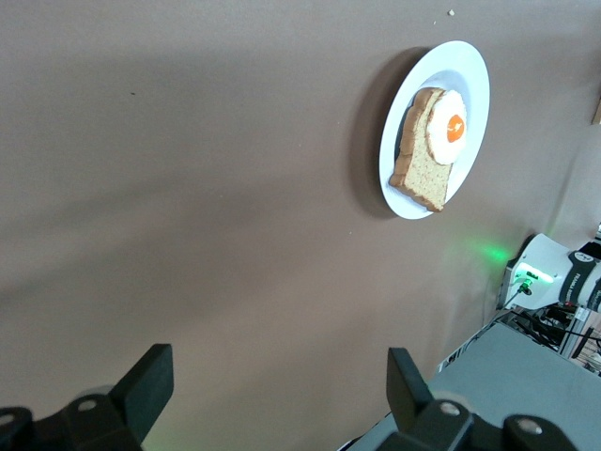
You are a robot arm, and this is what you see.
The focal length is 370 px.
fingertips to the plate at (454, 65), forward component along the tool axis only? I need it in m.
0.285 meters
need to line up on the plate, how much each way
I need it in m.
Right 0.188 meters, up 0.232 meters
